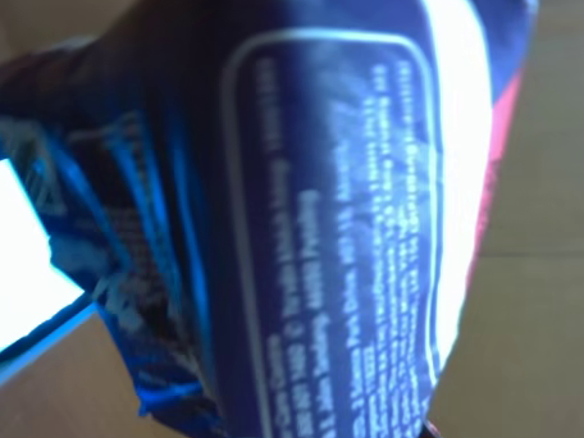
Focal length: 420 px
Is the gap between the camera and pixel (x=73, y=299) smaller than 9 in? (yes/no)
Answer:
Yes
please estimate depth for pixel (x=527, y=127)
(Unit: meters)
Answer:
0.216 m
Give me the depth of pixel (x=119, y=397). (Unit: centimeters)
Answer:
31.0 cm
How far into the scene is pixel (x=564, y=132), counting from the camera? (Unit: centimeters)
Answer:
21.3 cm
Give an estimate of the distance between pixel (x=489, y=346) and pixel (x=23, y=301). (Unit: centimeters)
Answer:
27.4 cm
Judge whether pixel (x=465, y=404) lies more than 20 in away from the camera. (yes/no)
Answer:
No
